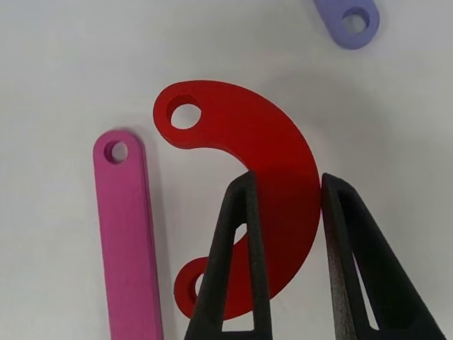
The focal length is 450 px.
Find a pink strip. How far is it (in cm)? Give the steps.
Location: (122, 181)
Opposite edges: (106, 292), (157, 287)
Size in the image = sqrt((157 - 106)**2 + (292 - 287)**2) = 51 px
Physical size ~ 2.0 cm
Distance from the camera = focal length * physical size / size in the image = 450 * 2.0 / 51 = 17.6 cm
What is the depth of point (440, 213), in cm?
17.2
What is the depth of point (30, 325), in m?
0.176
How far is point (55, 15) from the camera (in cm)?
18.0
